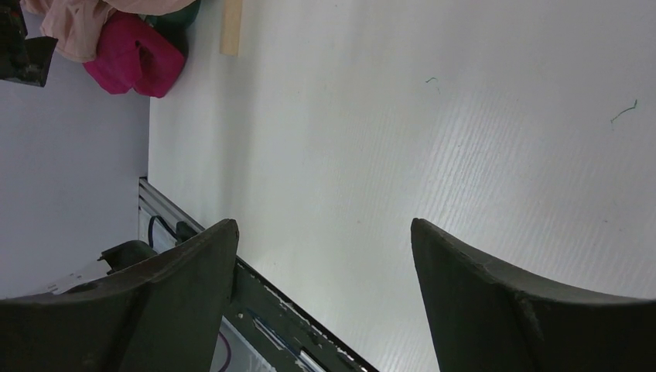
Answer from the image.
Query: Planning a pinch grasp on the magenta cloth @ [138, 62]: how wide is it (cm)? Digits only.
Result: 14.5
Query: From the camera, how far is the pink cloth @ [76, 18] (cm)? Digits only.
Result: 47.7
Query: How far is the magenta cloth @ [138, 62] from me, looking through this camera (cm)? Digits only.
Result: 46.4
